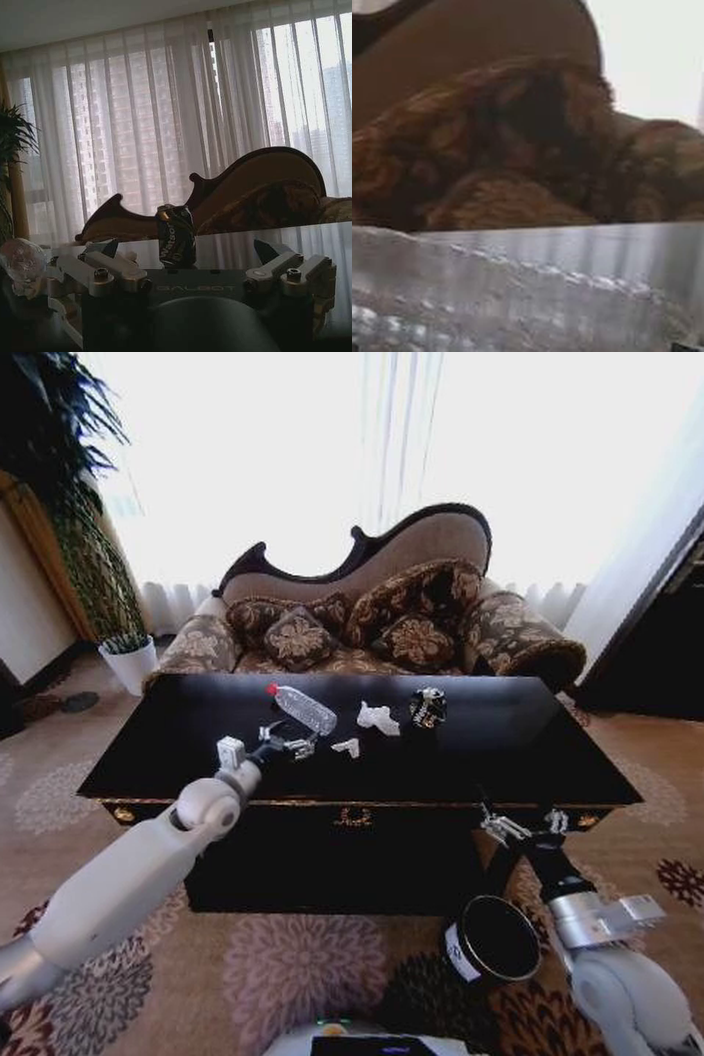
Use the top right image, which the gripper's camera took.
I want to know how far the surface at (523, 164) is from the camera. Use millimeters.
1581 millimeters
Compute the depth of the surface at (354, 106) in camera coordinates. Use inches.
63 inches
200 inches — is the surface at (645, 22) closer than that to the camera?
yes
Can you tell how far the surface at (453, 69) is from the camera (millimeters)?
1657 millimeters
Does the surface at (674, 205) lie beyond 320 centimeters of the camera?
no
